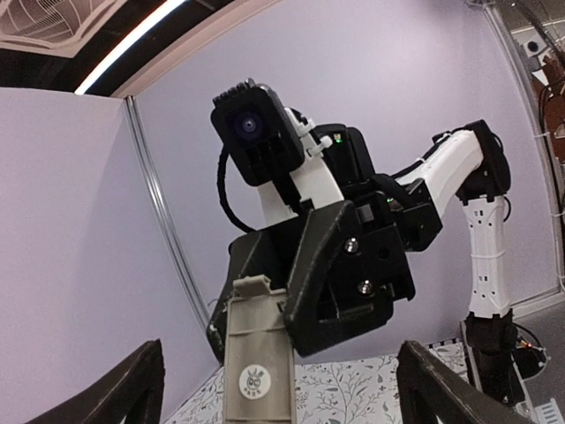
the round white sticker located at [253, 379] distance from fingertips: 16 mm.
